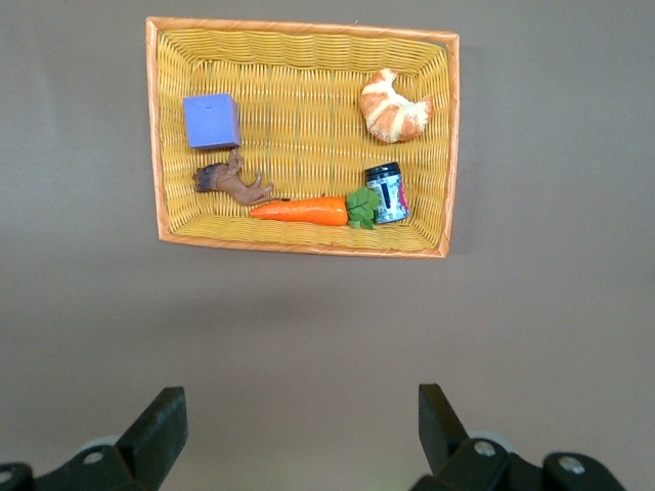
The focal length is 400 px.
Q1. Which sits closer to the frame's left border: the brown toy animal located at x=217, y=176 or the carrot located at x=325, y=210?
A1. The brown toy animal.

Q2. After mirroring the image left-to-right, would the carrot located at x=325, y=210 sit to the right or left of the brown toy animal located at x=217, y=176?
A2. Left.

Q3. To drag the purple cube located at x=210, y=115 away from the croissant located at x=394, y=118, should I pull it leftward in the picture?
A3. Yes.

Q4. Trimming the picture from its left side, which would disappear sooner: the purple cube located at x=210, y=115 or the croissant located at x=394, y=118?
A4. The purple cube.

